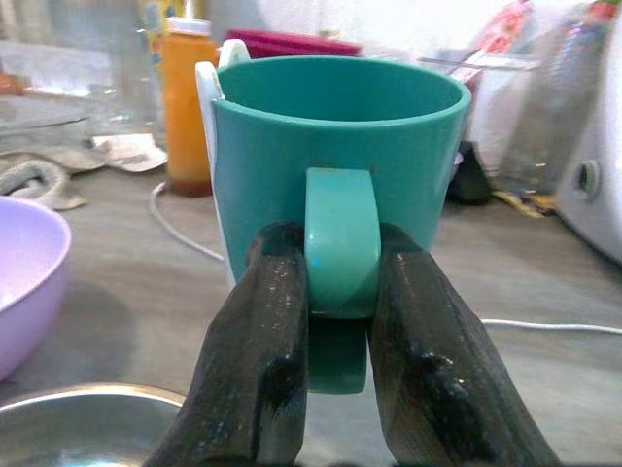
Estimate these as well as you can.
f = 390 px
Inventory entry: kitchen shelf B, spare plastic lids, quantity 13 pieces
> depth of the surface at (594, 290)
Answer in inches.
12.6 inches
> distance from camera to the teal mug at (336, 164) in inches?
3.6 inches
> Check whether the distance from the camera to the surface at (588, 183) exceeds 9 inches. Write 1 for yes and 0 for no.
1
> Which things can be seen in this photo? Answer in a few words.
Teal cup, purple bowl, metal bowl, orange bottle, white cable, dark gripper fingers
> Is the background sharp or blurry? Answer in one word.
Blurry
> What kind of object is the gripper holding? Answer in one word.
Cup
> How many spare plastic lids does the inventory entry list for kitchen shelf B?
The entry lists 13 pieces.
